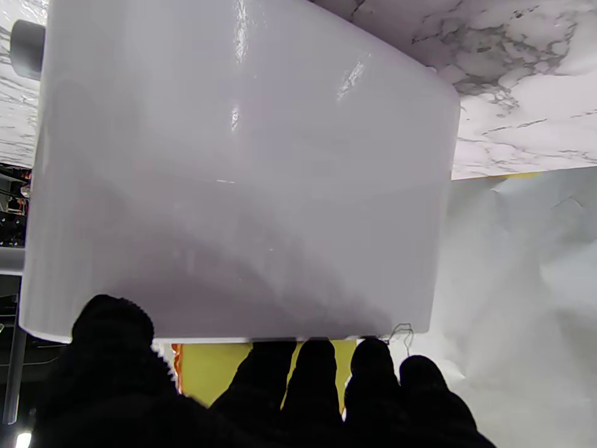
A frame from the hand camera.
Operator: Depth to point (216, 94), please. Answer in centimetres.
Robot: Looks like 11.7 cm.
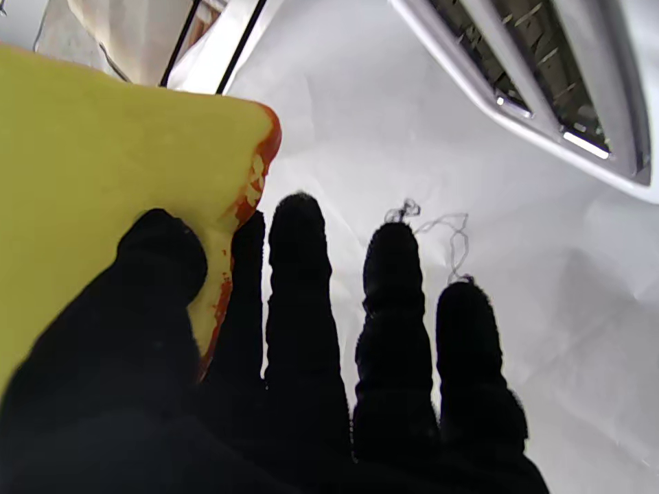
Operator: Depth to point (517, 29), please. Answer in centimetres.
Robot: Looks like 14.8 cm.
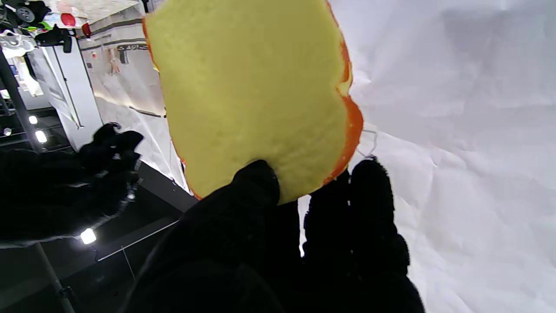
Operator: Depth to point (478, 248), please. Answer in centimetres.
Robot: Looks like 54.7 cm.
